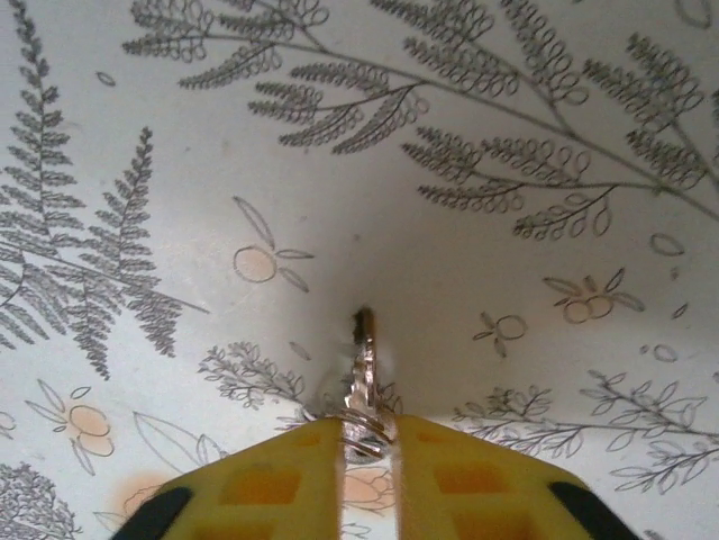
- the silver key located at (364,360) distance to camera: 9.4 centimeters
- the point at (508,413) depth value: 9.6 centimeters
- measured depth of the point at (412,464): 7.0 centimeters
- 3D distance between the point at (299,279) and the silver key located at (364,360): 2.3 centimeters
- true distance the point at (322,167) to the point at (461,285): 3.4 centimeters
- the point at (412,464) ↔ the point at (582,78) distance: 6.6 centimeters
